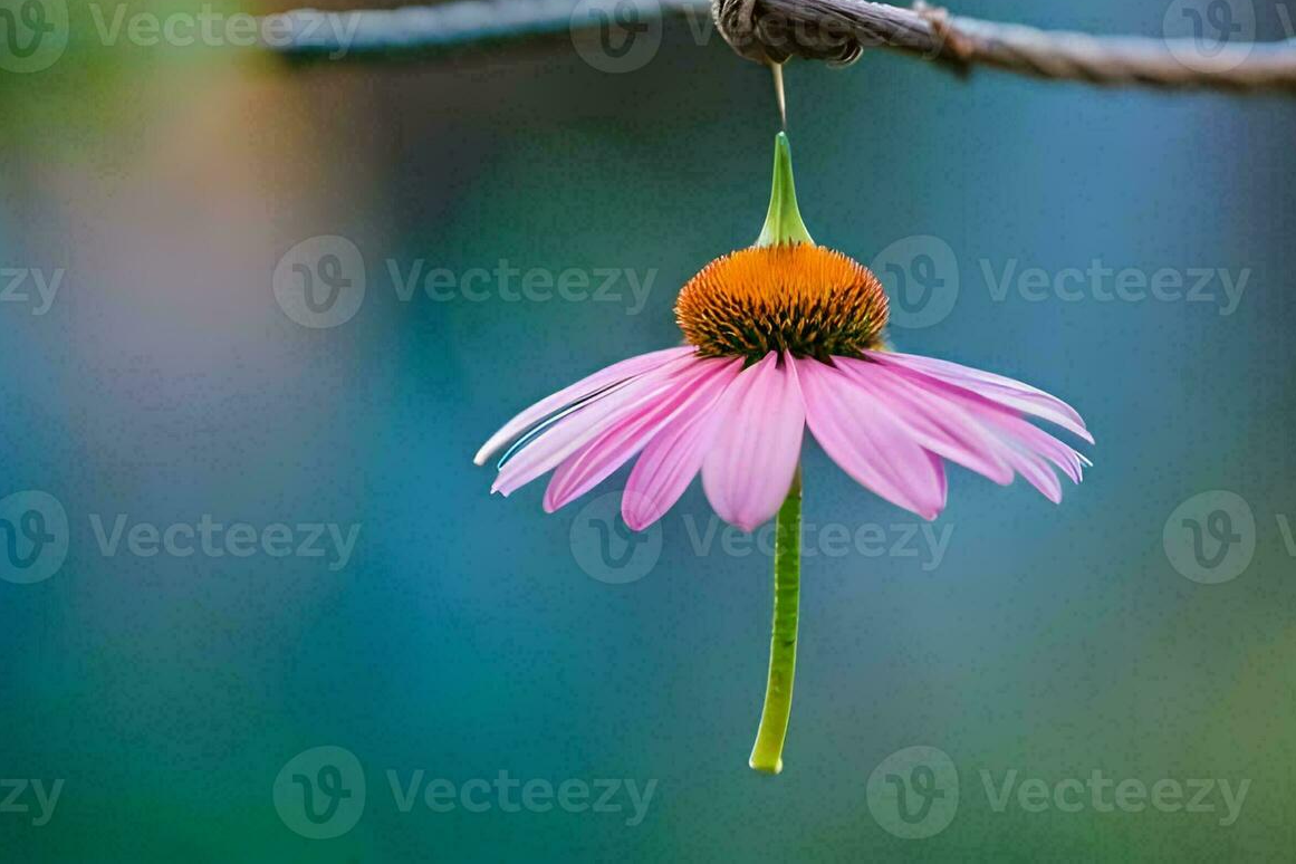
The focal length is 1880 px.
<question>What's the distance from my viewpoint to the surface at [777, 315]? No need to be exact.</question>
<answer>29 cm</answer>
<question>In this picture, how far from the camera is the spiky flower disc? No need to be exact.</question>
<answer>29 cm</answer>
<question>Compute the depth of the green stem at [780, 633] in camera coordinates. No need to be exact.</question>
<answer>27 cm</answer>
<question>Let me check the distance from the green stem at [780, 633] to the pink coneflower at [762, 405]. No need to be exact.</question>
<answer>3 cm</answer>
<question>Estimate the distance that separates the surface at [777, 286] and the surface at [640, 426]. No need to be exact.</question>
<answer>3 cm</answer>
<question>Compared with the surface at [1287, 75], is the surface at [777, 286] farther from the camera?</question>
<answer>Yes</answer>
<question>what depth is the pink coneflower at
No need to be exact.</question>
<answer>27 cm</answer>
